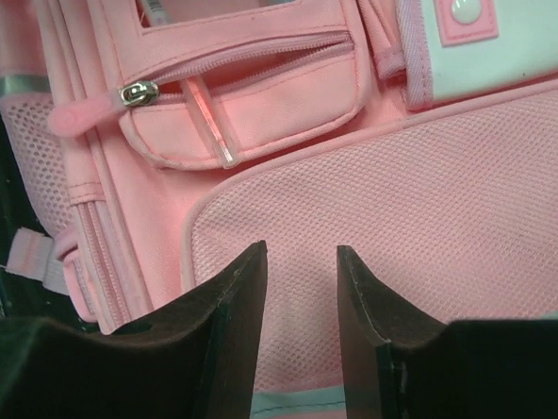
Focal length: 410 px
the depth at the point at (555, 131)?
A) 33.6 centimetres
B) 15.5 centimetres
B
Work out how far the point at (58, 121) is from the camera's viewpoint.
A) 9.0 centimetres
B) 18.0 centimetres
B
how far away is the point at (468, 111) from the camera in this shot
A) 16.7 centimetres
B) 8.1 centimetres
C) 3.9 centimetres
A
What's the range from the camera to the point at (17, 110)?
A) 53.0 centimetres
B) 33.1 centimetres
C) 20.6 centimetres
C
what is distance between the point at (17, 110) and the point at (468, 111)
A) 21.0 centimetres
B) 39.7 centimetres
A
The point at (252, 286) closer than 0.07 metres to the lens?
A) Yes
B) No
B
